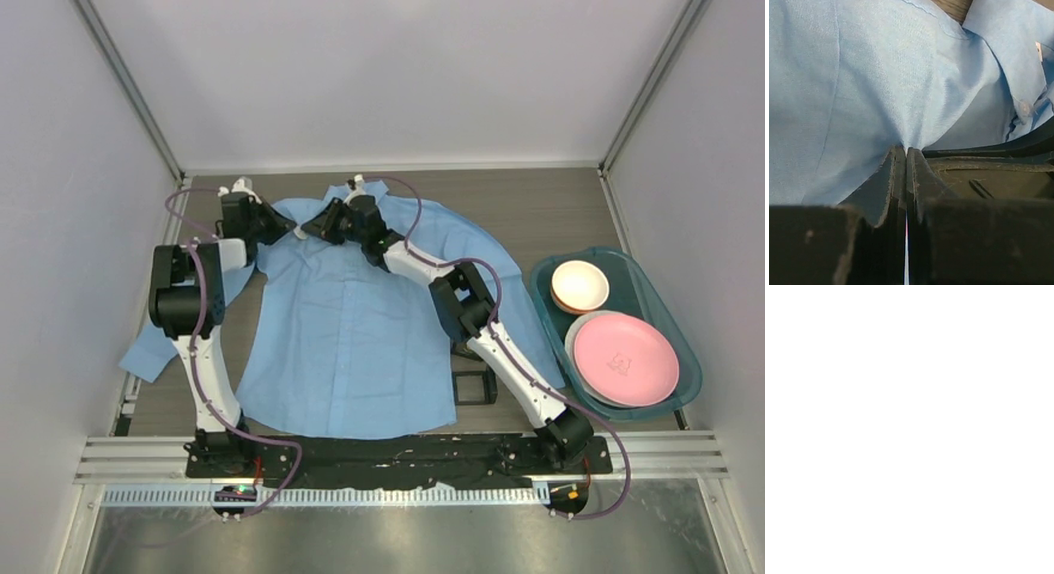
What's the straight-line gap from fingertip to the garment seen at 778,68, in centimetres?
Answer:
Measured from the fingertips, the garment seen at 778,68 is 7.0 cm away.
